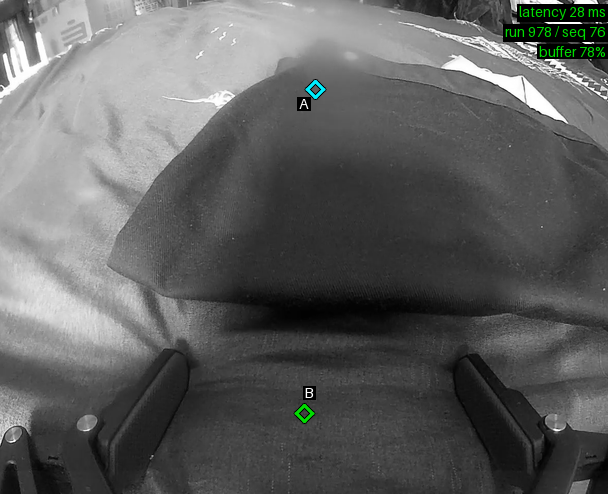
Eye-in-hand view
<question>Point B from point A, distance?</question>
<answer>Looks like 20.6 centimetres.</answer>
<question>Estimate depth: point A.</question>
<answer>It's about 21.0 centimetres away.</answer>
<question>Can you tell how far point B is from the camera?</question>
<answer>It's 8.8 centimetres away.</answer>
